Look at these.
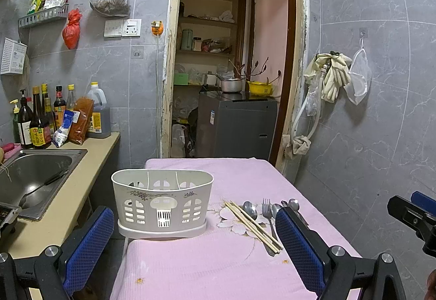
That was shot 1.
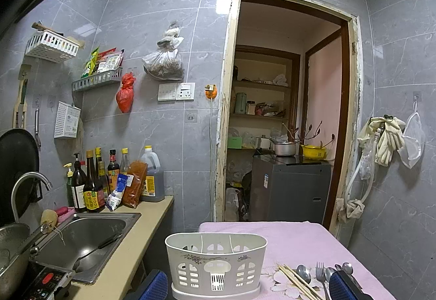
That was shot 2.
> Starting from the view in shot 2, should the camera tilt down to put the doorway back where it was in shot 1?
yes
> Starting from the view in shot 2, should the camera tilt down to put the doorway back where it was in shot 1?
yes
